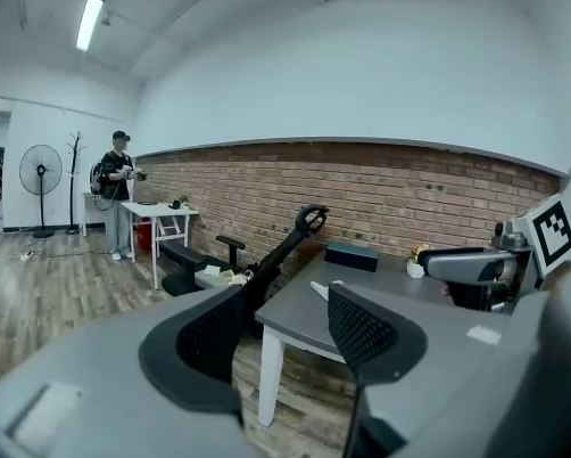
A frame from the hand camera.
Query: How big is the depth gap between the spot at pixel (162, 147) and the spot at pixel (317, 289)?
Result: 1212 mm
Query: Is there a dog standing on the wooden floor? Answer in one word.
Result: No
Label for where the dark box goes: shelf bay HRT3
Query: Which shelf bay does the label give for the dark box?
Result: The label gives shelf bay HRT3.
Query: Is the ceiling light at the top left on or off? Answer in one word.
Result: On
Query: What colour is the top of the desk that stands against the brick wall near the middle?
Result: The top of the desk is grey.
